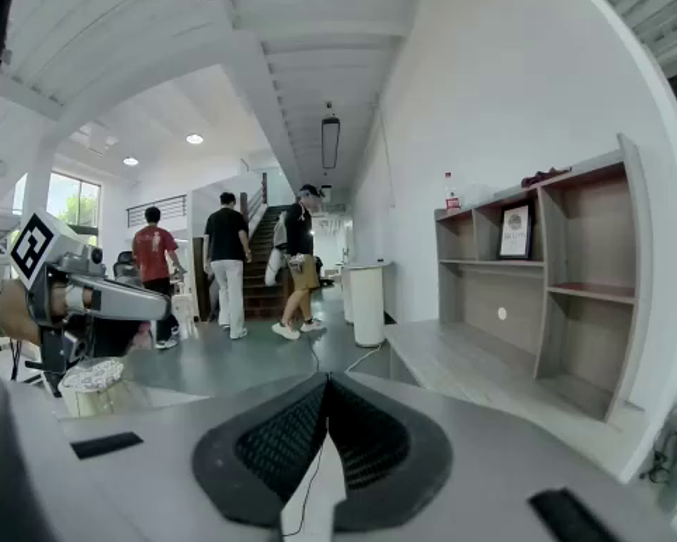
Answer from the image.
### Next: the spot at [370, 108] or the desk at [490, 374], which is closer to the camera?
the desk at [490, 374]

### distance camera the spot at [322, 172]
394 cm

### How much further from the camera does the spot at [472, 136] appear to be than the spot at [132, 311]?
66 cm

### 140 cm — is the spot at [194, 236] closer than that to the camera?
no

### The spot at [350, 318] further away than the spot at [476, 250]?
yes

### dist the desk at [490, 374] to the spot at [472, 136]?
99 cm

